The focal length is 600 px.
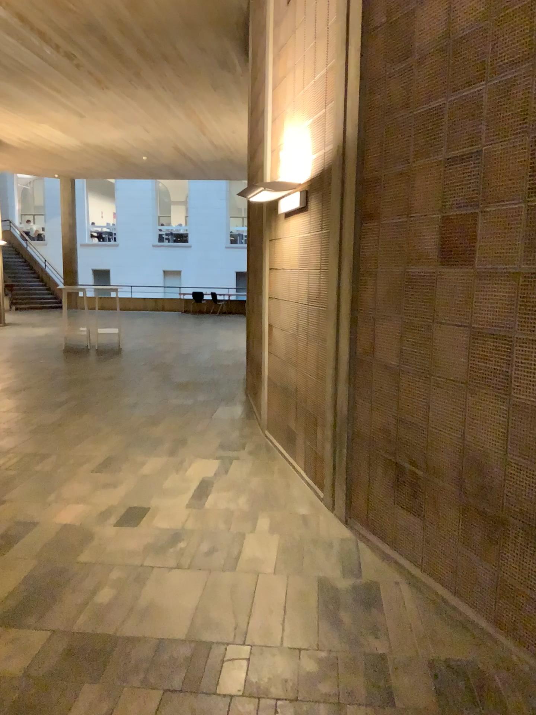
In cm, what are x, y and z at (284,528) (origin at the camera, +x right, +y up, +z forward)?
(9, -105, 362)

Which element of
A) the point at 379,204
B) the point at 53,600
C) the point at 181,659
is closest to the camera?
the point at 181,659

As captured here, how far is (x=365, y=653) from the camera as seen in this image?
245 cm

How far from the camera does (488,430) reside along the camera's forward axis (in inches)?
98.7

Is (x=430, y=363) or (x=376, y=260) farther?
(x=376, y=260)

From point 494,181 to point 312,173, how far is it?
1755 millimetres

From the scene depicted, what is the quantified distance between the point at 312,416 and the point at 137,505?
52.3 inches

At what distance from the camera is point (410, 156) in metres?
2.94

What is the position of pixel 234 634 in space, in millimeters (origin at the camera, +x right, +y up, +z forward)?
(-149, -1197, 2562)

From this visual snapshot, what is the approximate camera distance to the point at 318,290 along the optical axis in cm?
407

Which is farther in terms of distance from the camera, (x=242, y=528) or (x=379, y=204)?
(x=242, y=528)

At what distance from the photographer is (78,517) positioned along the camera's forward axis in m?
3.70

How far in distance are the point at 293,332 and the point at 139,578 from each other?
2.25m

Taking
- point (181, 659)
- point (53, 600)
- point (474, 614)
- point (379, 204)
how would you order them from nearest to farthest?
point (181, 659) < point (474, 614) < point (53, 600) < point (379, 204)

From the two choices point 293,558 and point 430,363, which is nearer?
point 430,363

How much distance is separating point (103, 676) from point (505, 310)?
2.12 meters

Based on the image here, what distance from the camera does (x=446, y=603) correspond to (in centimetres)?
276

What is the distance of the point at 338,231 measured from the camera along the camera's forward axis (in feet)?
12.2

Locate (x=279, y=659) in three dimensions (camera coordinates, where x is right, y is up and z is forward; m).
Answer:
(0.04, -1.22, 2.40)

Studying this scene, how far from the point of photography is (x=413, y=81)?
9.52ft

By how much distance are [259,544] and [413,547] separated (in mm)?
871

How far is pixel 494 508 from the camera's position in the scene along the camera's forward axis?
8.18 ft

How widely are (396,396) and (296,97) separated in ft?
7.22
